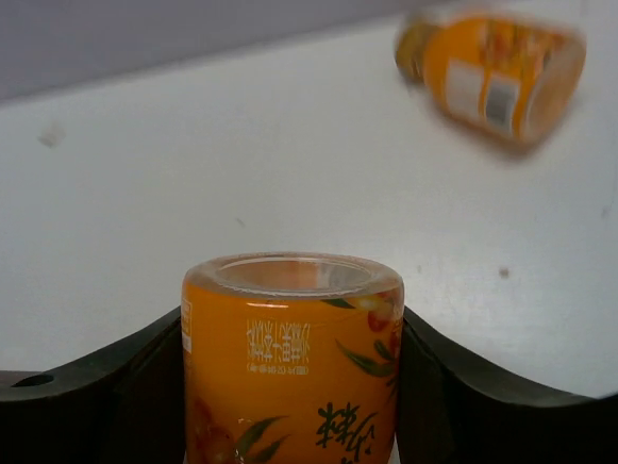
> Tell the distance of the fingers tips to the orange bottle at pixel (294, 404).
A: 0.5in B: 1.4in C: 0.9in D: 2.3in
D
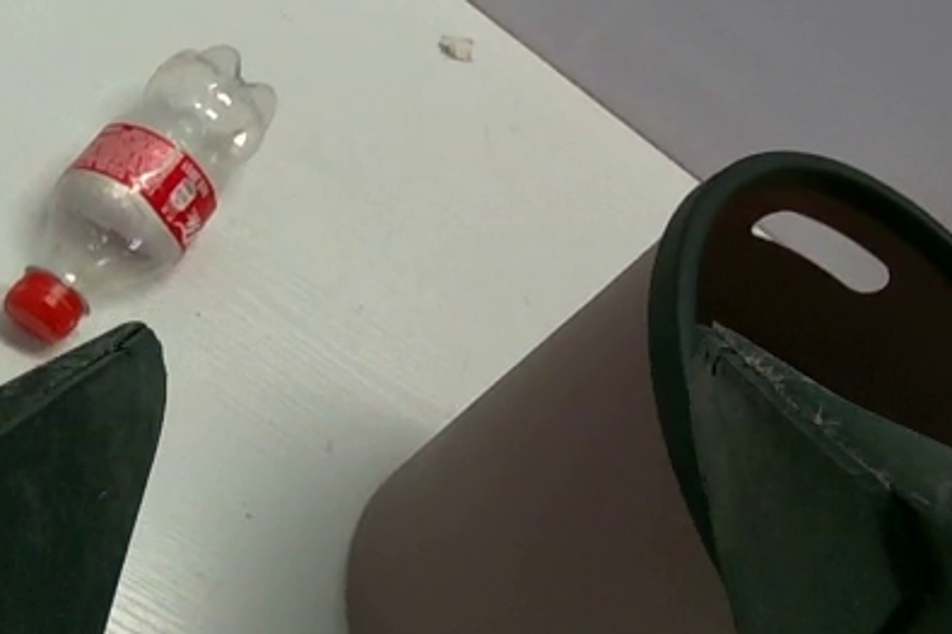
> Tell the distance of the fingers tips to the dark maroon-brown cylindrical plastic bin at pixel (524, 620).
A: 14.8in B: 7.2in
B
